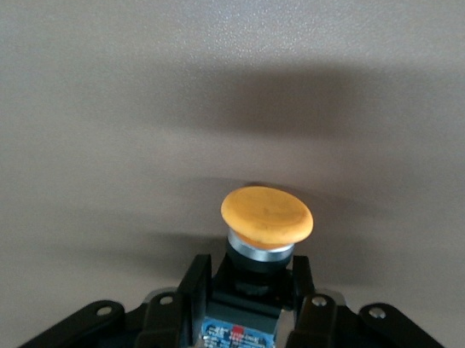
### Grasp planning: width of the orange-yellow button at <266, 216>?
3.8 cm

